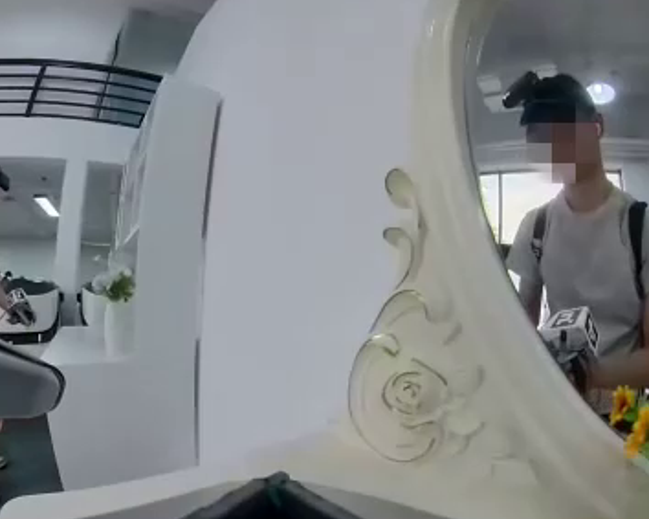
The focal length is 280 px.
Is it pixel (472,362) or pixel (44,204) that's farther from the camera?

Pixel (44,204) is further.

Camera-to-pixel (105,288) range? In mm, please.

835 mm from the camera.

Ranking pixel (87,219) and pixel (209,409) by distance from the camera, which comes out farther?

I think pixel (87,219).

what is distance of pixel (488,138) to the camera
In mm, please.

Depth: 272 mm.

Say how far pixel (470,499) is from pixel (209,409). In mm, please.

Straight line: 908 mm.

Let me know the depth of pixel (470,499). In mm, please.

Depth: 177 mm.

